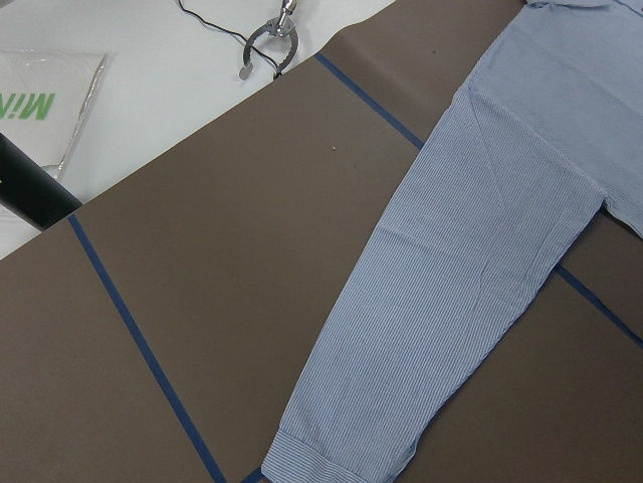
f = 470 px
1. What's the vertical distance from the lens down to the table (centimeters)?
48.4 cm
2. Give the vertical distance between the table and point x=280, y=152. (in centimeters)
0.0 cm
